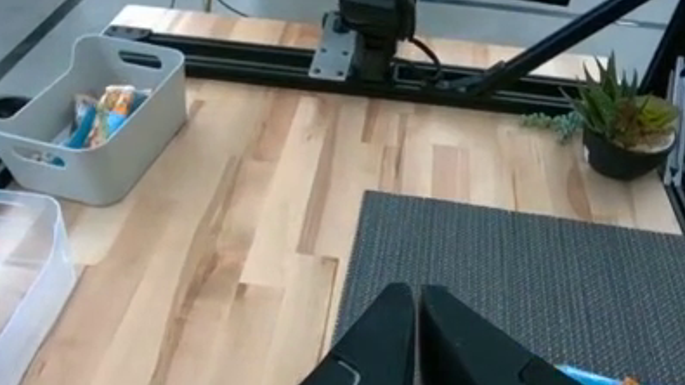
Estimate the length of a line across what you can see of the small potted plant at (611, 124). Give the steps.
True span: about 11.7 cm
Edge pixels: (577, 96), (659, 164)
Apparent span = sqrt((659 - 577)^2 + (164 - 96)^2) = 107 px
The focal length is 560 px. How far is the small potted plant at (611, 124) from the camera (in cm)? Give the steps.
Depth = focal length * true span / apparent span = 560 * 11.7 / 107 = 61.2 cm
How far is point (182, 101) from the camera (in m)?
0.661
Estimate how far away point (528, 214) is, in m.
0.606
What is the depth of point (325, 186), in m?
0.618
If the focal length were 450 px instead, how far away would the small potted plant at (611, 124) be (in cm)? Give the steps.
Depth = focal length * true span / apparent span = 450 * 11.7 / 107 = 49.2 cm
